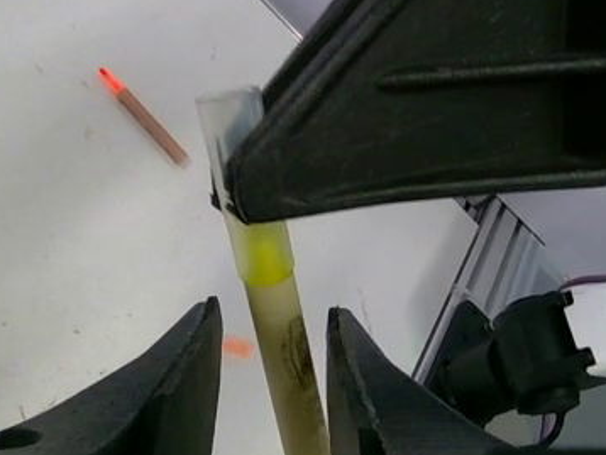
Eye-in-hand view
how much further is the spot at x=41, y=95 than the yellow pen at x=295, y=408 from the cam
Answer:
360 millimeters
Camera-to-spot at x=574, y=334 range?
Answer:
487 millimeters
The spot at x=151, y=438: less than 40 millimeters from camera?
Answer:
nope
Estimate the distance that separates the spot at x=151, y=438 and the spot at x=369, y=383.
Answer:
34 millimeters
What's the depth to the spot at x=102, y=22?
Answer:
579 millimeters
Seen from the camera, which is farther off, the spot at x=369, y=383 or the spot at x=280, y=129?
Answer:
the spot at x=280, y=129
